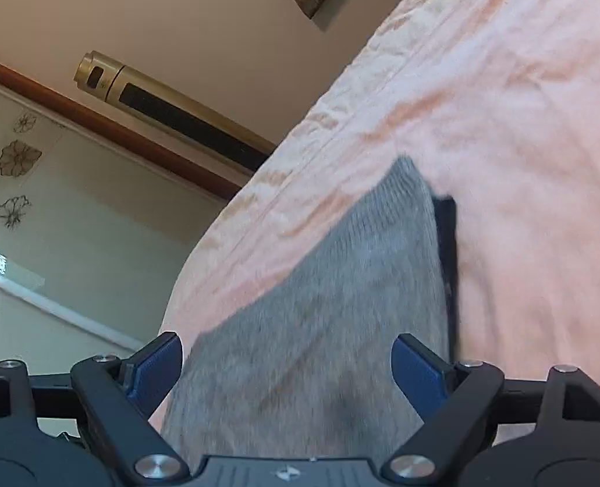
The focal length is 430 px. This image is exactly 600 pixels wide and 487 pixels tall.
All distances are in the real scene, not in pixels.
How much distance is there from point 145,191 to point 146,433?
5.121ft

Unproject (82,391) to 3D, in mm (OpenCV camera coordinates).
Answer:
(-44, 30, 76)

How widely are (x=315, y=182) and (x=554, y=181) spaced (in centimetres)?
30.2

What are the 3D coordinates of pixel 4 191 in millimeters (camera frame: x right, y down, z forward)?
(-933, -164, 1132)

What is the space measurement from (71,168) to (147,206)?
314mm

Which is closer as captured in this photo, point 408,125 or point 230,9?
point 408,125

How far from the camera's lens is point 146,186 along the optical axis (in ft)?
5.03

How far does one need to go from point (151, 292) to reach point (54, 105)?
0.85 m

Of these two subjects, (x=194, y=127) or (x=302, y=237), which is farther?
(x=194, y=127)

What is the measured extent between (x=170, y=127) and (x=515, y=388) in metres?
1.32

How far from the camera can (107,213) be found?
4.411 ft

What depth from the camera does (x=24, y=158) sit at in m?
1.24

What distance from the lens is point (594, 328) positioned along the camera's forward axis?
0.13 meters

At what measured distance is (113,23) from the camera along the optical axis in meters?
1.23

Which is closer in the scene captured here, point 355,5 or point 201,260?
point 201,260

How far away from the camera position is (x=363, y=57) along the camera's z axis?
523 mm

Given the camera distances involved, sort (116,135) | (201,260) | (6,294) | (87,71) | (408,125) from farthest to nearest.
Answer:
1. (116,135)
2. (87,71)
3. (6,294)
4. (201,260)
5. (408,125)

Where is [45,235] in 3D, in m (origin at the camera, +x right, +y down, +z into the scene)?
(-0.768, -0.023, 1.147)

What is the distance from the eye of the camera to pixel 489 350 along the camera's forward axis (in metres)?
0.18

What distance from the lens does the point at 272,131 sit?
1.50m

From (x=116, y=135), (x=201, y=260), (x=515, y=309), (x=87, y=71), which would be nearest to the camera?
(x=515, y=309)

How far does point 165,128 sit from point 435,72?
3.648 feet

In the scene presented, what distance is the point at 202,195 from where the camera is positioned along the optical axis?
66.35 inches
